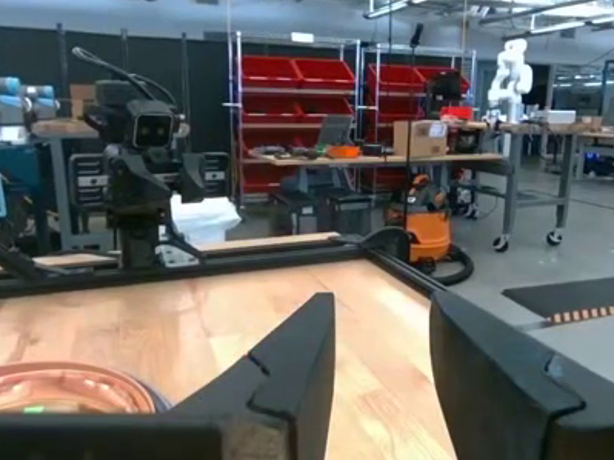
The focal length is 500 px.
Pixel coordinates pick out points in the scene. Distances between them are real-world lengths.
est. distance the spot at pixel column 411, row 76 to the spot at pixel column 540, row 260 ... 2288 millimetres.
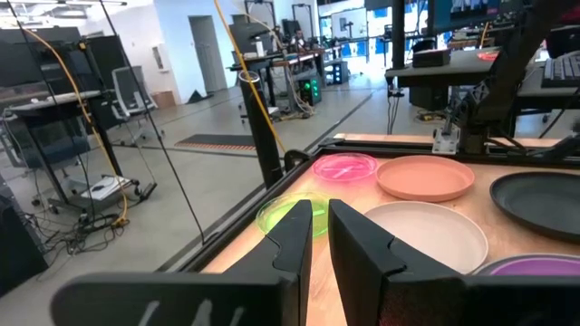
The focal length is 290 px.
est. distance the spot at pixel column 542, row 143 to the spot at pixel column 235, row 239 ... 698 millimetres.
